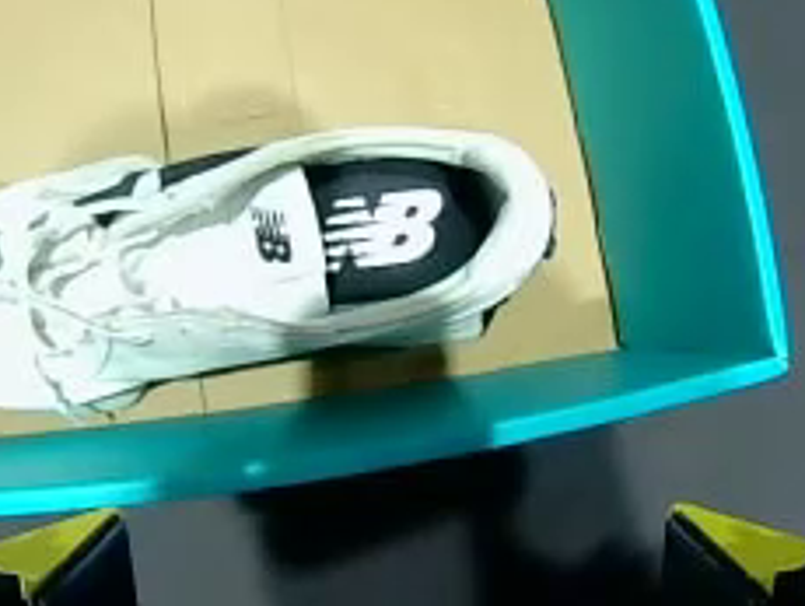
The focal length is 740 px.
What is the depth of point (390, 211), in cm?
31.0
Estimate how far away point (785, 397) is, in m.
0.386
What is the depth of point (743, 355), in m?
0.251
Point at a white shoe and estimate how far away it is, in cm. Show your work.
Location: (204, 260)
Edges: (205, 160), (234, 368)
Apparent size = sqrt((234 - 205)**2 + (368 - 160)**2) = 210 px
Real size ~ 7.6 cm
Depth = focal length * real size / apparent size = 740 * 7.6 / 210 = 26.8 cm
